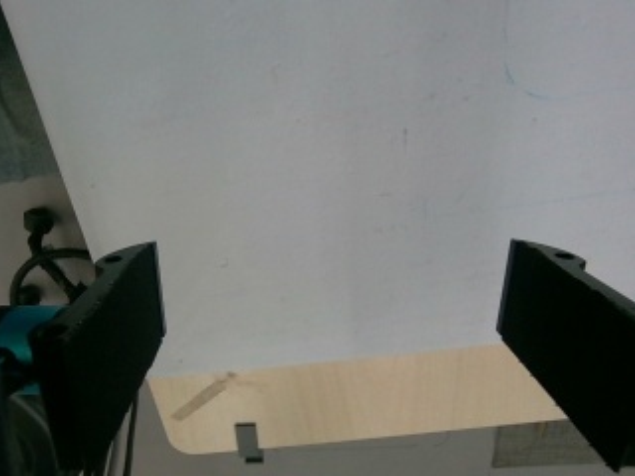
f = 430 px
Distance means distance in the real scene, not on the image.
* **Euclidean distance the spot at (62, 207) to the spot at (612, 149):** 1151 millimeters
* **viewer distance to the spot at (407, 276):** 341 millimeters
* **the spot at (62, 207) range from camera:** 1071 millimeters
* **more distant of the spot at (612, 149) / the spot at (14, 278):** The spot at (14, 278)
